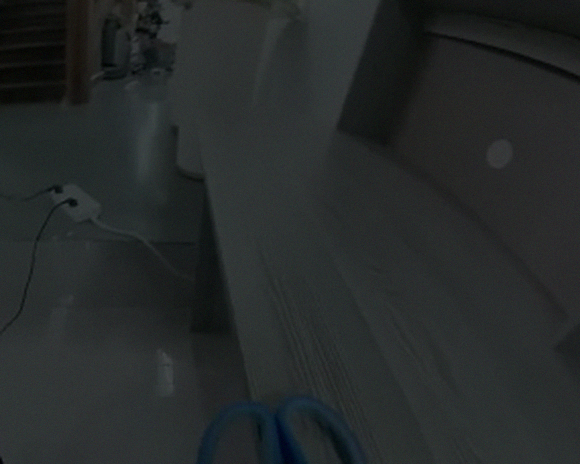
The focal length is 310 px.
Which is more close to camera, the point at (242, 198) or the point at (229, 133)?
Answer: The point at (242, 198).
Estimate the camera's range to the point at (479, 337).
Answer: About 21.8 cm.
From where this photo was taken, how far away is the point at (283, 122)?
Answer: About 62.5 cm.
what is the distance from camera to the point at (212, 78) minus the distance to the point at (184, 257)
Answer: About 24.0 cm.
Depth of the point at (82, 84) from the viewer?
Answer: About 201.9 cm.
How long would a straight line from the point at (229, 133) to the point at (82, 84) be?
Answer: About 233.4 cm.
